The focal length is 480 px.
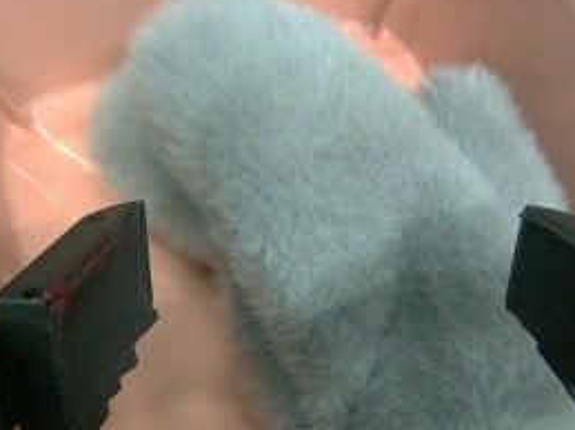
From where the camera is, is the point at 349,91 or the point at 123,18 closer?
the point at 349,91

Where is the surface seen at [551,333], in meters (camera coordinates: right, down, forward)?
(0.045, 0.020, 0.082)

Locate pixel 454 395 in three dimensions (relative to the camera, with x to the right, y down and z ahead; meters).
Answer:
(0.035, 0.038, 0.101)

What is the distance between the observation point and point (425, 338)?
0.355 feet

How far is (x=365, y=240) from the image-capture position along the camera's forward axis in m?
0.114

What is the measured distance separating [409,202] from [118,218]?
6.8cm

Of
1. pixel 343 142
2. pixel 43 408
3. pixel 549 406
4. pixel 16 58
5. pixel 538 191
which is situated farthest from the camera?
pixel 16 58

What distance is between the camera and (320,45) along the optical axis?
0.423 feet

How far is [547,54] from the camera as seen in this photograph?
0.502ft

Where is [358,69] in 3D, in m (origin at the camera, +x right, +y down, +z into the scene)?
(0.019, -0.040, 0.131)

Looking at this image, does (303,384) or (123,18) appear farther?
(123,18)

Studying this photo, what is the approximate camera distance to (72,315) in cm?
6.5

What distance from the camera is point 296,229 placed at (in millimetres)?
109

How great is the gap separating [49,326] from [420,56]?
19.0 centimetres

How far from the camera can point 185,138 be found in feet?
0.356

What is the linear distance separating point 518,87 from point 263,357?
0.127 m

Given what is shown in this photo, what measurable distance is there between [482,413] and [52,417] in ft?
0.263

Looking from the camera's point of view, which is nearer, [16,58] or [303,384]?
[303,384]

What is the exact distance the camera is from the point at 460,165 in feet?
0.418

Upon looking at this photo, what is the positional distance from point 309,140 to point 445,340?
0.055m

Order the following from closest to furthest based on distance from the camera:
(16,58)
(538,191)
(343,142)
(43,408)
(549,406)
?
(43,408)
(549,406)
(343,142)
(538,191)
(16,58)

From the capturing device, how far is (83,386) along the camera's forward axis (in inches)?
2.65
